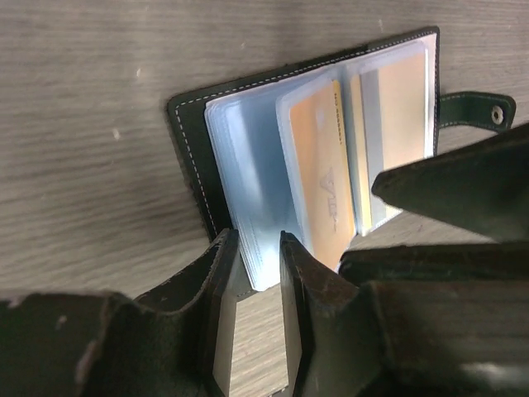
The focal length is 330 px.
**How far do I need to slide sideways to line up with the tan card at column 316, row 119 in centimeters? Leave out the unit. Positive means right.**
2.7

**What is the projected distance from the fingertips to the tan card at column 316, row 119 along the approach direction in centimeters? Leave out the unit.**
3.8

